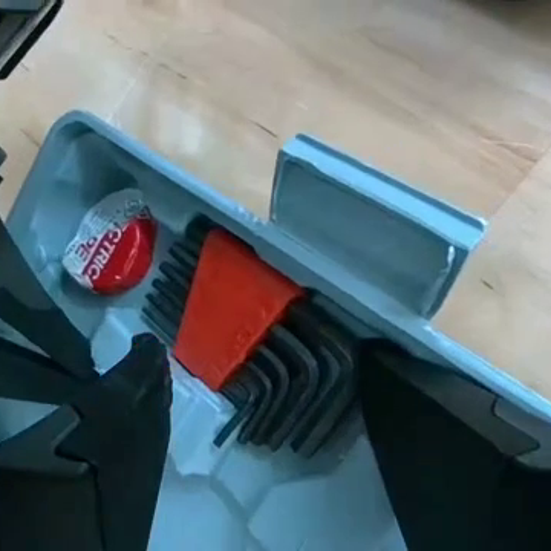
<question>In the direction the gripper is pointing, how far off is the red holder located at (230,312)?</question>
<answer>0.7 inches</answer>
